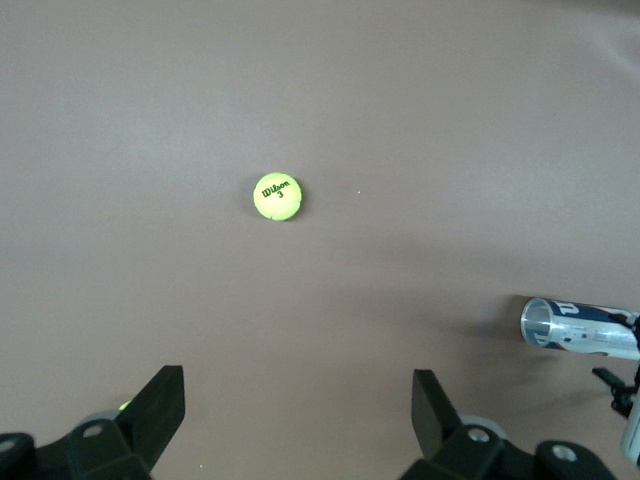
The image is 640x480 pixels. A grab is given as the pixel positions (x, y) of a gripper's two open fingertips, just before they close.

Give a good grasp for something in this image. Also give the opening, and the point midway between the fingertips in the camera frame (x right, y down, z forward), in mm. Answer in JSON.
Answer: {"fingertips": [[275, 166], [280, 226]], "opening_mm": 87, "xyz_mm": [-66, -70, 569]}

